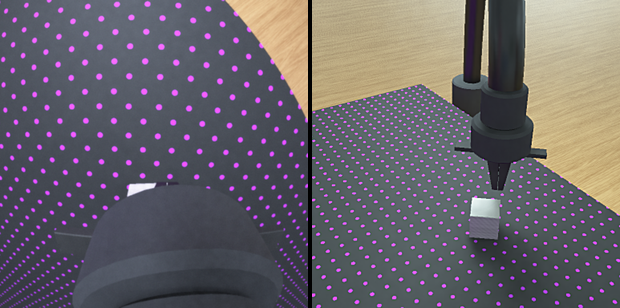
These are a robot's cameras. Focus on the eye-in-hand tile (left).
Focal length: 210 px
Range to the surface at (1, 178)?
~20.1 cm.
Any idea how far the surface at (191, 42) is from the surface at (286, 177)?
~17.0 cm.
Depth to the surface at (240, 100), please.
~17.4 cm.
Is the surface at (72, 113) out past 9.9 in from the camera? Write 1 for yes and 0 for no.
0
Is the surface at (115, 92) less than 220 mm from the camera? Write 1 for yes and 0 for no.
1
